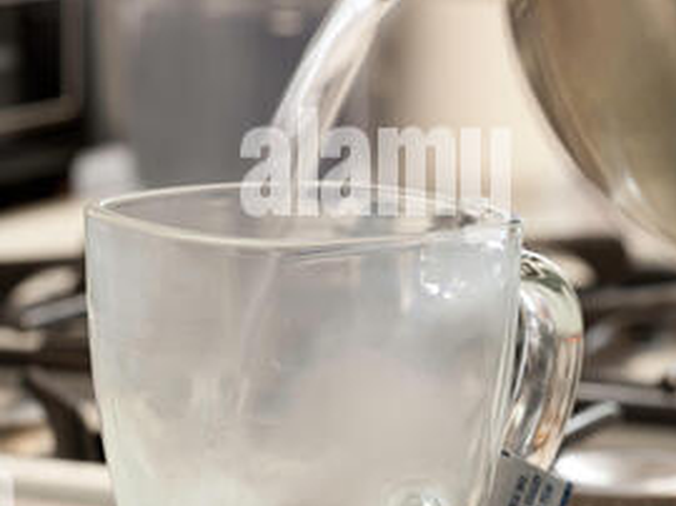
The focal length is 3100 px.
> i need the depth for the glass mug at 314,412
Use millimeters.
559 mm
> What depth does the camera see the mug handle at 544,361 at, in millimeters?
617 mm
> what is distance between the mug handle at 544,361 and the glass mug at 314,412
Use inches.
2.9 in
